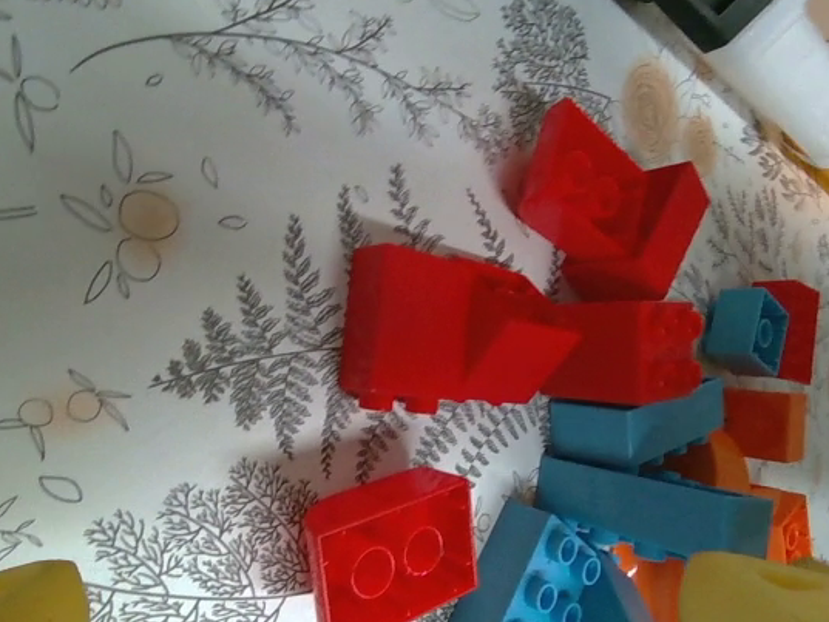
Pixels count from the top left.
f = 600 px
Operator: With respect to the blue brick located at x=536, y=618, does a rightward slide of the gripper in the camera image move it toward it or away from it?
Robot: toward it
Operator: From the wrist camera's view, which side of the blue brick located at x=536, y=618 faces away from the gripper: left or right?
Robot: right
